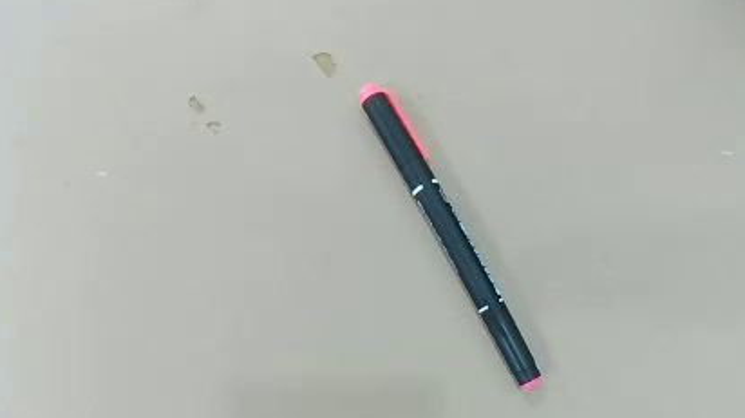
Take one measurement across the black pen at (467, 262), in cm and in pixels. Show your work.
Physical size ≈ 13.3 cm
Edge pixels: (369, 86), (536, 384)
Size in pixels = √((536 − 369)² + (384 − 86)²) = 342 px
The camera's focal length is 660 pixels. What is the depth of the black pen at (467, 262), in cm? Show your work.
Distance = focal length × physical size / size in pixels = 660 × 13.3 / 342 = 25.7 cm
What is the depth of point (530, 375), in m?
0.23
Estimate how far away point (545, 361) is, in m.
0.24
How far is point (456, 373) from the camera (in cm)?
24.5
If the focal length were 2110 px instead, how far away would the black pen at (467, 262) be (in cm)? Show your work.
Distance = focal length × physical size / size in pixels = 2110 × 13.3 / 342 = 82.1 cm
